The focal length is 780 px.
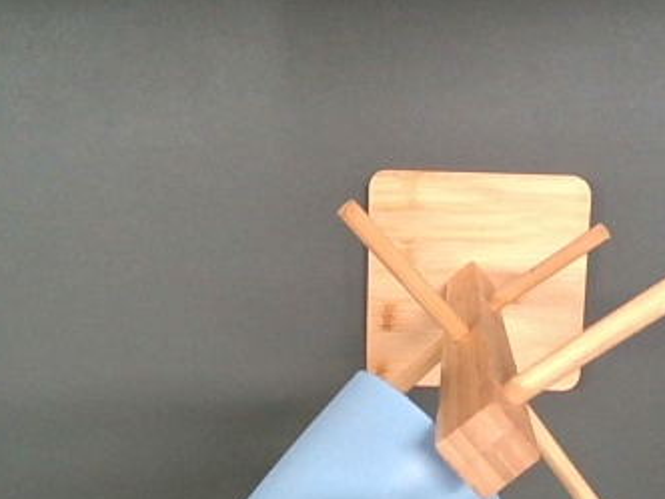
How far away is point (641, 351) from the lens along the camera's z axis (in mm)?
570

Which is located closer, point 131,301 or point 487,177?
point 487,177

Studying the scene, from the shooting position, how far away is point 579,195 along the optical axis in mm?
558

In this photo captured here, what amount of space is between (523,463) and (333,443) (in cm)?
7.1

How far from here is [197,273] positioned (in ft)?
2.023

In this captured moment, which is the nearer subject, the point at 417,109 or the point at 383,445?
the point at 383,445

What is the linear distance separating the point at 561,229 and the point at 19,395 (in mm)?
448

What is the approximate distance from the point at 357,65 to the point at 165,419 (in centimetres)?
31.6

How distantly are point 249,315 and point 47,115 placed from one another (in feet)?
0.703

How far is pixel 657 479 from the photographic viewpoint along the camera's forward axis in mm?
579

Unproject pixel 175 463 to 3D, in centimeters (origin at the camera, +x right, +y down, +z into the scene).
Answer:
(-12.5, 17.3, 63.6)

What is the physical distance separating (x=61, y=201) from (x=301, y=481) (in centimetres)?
42.1

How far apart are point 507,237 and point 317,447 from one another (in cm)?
33.0

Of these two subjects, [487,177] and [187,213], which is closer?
[487,177]

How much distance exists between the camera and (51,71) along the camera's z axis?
61.7 centimetres

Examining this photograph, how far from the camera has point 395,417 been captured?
0.884ft

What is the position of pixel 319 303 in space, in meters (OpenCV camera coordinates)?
(-0.009, 0.042, 0.605)

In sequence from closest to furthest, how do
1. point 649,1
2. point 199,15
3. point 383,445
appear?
point 383,445 → point 649,1 → point 199,15

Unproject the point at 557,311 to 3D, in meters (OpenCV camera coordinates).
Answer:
(0.171, 0.047, 0.572)

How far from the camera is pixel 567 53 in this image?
55.7 cm

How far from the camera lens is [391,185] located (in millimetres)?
578

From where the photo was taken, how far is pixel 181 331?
624 millimetres

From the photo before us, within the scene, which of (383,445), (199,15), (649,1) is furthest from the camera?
(199,15)
